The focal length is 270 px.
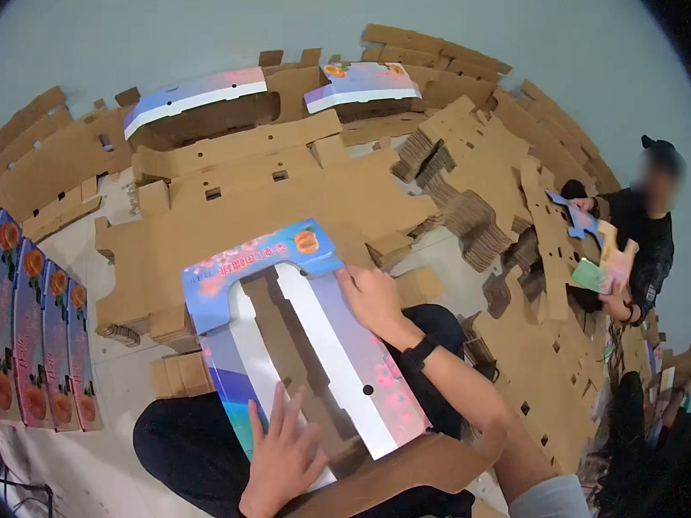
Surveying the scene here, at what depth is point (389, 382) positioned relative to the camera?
1.075ft

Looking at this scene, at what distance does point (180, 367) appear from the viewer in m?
0.38

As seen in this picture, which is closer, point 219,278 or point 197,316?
point 197,316

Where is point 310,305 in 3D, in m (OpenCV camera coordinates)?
(-0.049, 0.067, 0.375)

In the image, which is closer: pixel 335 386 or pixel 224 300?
pixel 335 386

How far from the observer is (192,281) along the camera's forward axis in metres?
0.37

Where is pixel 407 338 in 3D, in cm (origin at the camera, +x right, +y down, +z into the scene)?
(8.5, 10.8, 34.2)

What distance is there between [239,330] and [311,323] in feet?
0.34

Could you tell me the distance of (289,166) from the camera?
649 millimetres

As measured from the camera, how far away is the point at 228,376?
311mm

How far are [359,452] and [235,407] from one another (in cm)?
17.5

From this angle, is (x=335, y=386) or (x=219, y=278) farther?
(x=219, y=278)

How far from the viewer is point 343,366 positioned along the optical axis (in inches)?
13.07

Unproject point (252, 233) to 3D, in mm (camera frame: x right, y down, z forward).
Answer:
(-212, -59, 578)

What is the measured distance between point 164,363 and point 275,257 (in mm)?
294

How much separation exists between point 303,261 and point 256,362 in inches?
6.60

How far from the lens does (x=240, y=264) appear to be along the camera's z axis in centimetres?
39.2

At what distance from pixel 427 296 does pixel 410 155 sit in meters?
0.52

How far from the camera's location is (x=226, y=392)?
0.984 ft

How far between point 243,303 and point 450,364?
1.014ft

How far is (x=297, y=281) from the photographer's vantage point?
392 mm
